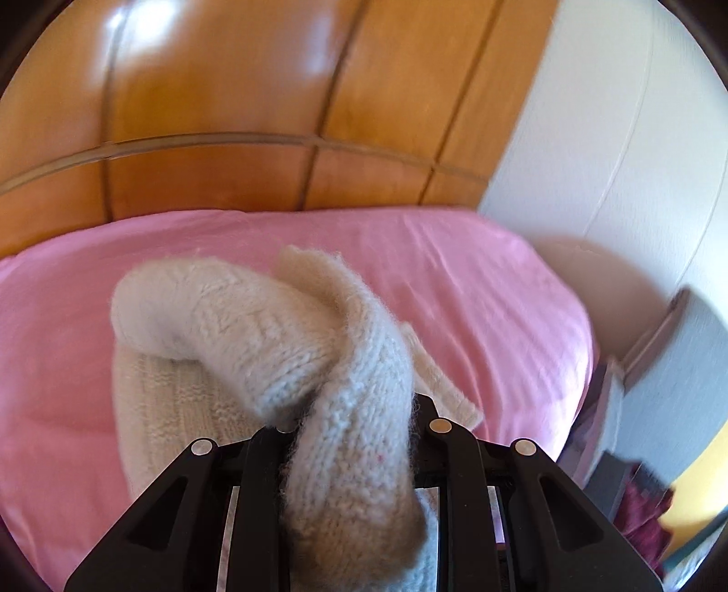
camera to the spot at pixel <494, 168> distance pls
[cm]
87.7 cm
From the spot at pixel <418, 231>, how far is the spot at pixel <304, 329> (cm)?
52.7 cm
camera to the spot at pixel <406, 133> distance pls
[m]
0.552 m
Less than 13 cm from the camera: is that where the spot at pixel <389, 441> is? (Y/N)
Y
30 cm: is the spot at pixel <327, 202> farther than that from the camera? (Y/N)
Y
